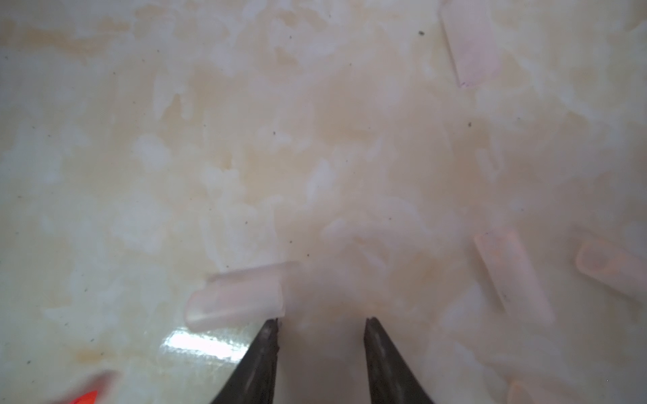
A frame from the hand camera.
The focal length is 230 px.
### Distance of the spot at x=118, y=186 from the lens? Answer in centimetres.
10.1

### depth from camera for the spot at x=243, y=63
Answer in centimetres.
10.6

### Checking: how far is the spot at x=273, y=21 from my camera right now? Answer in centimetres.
10.7

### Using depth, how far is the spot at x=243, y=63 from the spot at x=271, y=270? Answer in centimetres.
9.0

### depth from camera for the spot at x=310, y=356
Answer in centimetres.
9.9

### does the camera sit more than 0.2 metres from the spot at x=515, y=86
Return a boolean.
false

